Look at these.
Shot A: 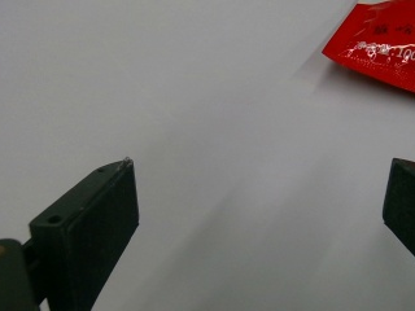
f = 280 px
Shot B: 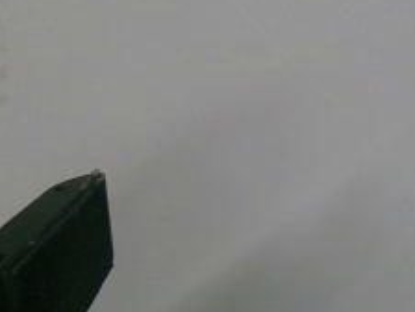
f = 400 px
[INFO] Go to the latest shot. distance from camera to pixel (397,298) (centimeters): 12.5
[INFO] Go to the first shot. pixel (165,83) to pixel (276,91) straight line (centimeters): 7.4
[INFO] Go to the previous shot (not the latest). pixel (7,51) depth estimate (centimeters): 25.2
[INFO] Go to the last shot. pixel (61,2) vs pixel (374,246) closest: pixel (374,246)
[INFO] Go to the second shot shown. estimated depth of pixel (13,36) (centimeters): 24.6
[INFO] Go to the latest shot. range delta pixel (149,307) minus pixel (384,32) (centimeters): -5.9
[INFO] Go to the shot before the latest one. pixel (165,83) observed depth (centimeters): 19.1
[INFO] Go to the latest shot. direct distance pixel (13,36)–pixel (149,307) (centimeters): 18.6
